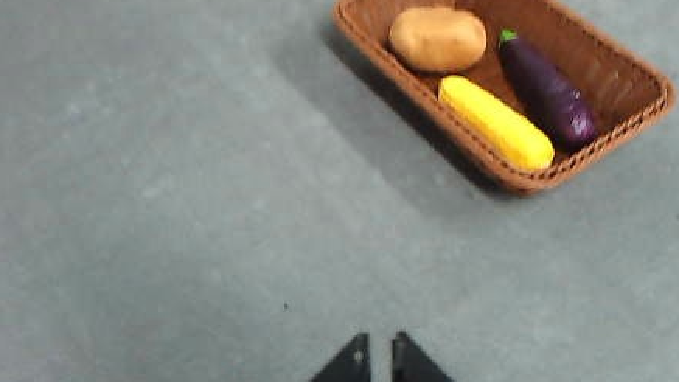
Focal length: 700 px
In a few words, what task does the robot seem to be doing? Sorting or picking toy produce
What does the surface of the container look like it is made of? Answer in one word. Wicker
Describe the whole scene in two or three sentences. A brown woven basket sits on a grey surface near the upper right, holding a tan potato-like item, a long yellow item and a purple eggplant. The rest of the surface is mostly empty. The dark tips of a gripper show at the bottom edge.
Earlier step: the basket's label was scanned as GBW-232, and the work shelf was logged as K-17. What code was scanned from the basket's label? The basket's label was scanned as GBW-232.
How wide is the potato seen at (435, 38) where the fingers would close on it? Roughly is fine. 0.07 m.
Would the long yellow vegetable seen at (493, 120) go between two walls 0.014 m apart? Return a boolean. False
